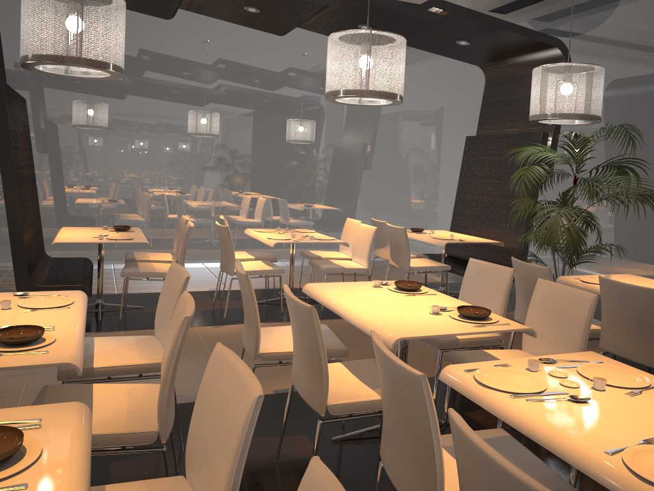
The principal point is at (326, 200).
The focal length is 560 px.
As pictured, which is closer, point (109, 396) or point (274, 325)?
point (109, 396)

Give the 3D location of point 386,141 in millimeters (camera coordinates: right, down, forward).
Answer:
(938, -932, 8871)

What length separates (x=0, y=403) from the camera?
3.23 meters

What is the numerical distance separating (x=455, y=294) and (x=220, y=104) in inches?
159

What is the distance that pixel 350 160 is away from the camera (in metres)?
8.66

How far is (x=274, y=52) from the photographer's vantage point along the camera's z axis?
26.6 ft

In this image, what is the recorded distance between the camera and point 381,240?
264 inches

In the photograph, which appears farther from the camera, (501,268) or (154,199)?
(154,199)

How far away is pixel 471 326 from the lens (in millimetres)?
2662

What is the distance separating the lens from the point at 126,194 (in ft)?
24.5

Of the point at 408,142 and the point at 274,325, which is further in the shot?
the point at 408,142

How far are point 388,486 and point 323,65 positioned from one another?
6.70m

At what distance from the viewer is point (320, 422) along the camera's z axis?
7.65 ft

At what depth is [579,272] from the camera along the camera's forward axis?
744cm

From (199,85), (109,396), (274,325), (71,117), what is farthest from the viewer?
(199,85)

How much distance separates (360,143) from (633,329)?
5.82 m

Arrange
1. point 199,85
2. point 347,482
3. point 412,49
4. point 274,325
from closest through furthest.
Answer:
point 347,482 < point 274,325 < point 199,85 < point 412,49

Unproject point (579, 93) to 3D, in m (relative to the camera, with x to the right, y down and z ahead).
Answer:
(2.24, -0.95, 5.00)

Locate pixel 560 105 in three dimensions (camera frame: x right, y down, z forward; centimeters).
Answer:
(209, -86, 505)

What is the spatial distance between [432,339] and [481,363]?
122cm

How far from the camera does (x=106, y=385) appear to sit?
7.82ft

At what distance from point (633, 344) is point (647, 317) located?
0.21 m

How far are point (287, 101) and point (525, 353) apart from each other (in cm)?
582
